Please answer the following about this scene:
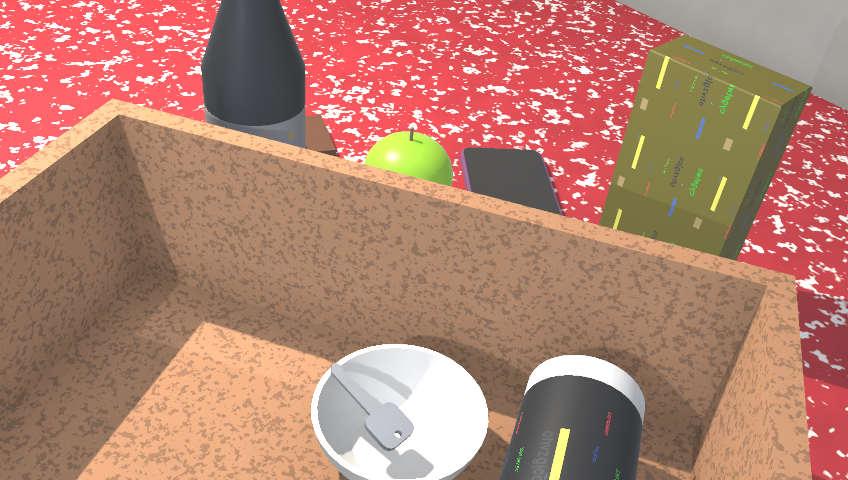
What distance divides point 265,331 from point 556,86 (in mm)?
434

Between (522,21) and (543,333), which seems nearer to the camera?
(543,333)

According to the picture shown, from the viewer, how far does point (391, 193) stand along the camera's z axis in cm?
41.6

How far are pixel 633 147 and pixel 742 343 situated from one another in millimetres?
147

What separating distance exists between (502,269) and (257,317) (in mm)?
165

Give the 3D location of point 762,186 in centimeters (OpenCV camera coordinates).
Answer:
(19.9, -3.2, 46.7)

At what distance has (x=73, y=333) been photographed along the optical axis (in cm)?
45.8

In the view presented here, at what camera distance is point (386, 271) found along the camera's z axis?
450mm

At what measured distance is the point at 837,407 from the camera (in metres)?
0.486

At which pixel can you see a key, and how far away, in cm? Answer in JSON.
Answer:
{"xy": [379, 417], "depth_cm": 40.7}

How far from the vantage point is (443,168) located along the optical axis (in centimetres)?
56.1

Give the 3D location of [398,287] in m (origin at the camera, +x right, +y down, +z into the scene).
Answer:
(-0.015, 0.027, 0.454)

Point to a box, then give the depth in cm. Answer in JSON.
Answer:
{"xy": [701, 147], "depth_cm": 45.6}

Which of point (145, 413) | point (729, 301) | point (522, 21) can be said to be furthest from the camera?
point (522, 21)

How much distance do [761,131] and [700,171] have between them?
4.5cm

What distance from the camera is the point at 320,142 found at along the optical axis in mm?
645

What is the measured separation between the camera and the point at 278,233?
459 millimetres

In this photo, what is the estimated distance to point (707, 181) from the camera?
1.515 feet

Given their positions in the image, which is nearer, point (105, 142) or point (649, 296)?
point (649, 296)
